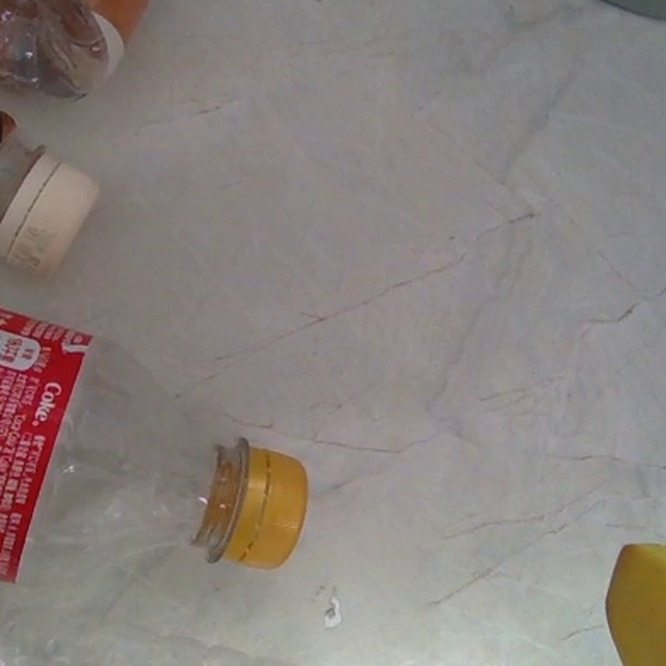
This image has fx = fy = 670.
Q: How far do I need to slide sideways to line up with the yellow cap at pixel (261, 505)? Use a full sentence.
A: For the fingers to line up with the yellow cap at pixel (261, 505), the hand should shift 0.2 cm left.
Q: How far from the camera would you say the yellow cap at pixel (261, 505) is? Use a full sentence.
A: From where the picture was taken, the yellow cap at pixel (261, 505) is about 16.2 cm away.
